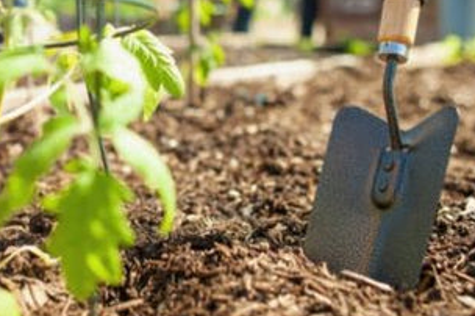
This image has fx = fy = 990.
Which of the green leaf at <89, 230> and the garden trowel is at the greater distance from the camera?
the garden trowel
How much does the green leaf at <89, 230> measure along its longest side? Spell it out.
two inches
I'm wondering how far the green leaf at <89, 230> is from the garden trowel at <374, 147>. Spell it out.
ten inches
